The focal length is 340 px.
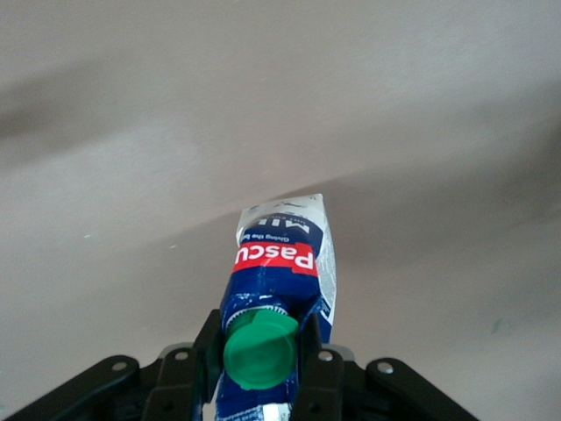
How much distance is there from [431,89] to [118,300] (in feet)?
1.383

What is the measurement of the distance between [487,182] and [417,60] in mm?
158

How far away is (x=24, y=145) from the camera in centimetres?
35.1

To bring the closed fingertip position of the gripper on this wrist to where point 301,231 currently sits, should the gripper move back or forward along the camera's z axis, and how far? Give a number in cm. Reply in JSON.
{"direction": "forward", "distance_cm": 2.9}

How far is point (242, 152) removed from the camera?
364 millimetres

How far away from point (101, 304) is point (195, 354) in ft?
1.097

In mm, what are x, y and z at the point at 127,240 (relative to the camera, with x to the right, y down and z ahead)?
(-174, 30, 378)

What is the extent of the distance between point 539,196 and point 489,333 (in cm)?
17.9

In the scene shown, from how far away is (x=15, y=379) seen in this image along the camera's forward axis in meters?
0.408

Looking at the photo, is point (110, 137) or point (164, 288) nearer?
point (110, 137)

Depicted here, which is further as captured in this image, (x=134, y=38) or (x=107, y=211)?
(x=107, y=211)

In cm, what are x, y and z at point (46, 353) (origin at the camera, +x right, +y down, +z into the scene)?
(-28.4, 16.6, 40.3)

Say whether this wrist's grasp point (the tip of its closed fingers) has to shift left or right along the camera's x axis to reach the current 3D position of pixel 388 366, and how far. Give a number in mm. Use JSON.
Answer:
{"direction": "right", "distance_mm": 44}

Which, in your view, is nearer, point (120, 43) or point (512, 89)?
point (120, 43)

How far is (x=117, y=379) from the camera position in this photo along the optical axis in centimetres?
10.3

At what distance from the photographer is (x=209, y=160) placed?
364 mm

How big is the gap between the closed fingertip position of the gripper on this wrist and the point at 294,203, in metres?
0.121

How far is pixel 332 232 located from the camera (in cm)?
38.8

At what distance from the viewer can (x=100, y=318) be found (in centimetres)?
39.7

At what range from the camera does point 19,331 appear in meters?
0.395

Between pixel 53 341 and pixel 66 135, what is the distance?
0.798 feet

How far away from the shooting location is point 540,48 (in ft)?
1.166

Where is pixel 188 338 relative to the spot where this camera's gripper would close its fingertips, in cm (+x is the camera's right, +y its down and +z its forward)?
(-10.3, 8.8, 24.3)

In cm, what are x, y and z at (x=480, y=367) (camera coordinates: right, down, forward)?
(25.6, 19.9, 43.7)

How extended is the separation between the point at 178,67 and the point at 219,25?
2.28 inches
